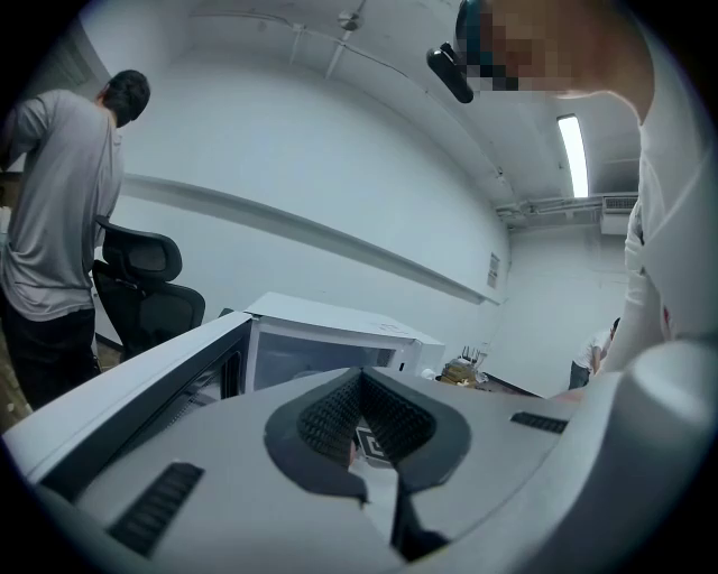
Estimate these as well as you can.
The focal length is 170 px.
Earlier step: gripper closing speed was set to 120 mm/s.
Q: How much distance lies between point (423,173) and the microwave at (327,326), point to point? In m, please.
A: 1.96 metres
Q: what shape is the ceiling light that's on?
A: Long, narrow rectangle
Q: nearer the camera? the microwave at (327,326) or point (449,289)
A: the microwave at (327,326)
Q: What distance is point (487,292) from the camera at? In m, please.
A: 2.35 metres
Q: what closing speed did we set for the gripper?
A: The gripper closing speed was set to 120 mm/s.
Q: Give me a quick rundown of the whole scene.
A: It's a wide-angle view of a plain white-walled room, with dark gripper jaws in the foreground and a white box-like appliance with its door open just beyond. A person in a grey shirt stands with their back turned on the left near a black mesh chair, and someone in white leans in close on the right with their face pixelated. Another person is partly visible in the background on the right.
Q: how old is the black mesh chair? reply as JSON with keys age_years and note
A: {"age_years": null, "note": "can't tell the chair's age from a photo"}
